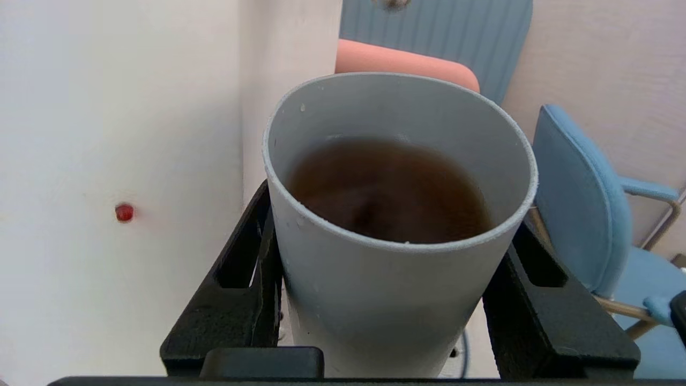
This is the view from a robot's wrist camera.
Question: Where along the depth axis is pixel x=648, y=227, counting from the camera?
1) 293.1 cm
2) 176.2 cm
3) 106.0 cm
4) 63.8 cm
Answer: 3)

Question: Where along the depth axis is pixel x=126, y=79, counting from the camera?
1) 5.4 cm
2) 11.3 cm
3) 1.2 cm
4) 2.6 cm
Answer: 2)

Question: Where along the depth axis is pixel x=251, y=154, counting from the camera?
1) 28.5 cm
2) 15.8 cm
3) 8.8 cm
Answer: 2)

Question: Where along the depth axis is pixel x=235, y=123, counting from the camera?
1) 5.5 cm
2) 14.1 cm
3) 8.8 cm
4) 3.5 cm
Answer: 2)

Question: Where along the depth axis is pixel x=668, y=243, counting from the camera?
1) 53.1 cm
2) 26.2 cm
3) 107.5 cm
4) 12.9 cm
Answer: 3)

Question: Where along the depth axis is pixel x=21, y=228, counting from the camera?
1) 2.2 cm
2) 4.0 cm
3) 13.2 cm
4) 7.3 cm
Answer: 3)

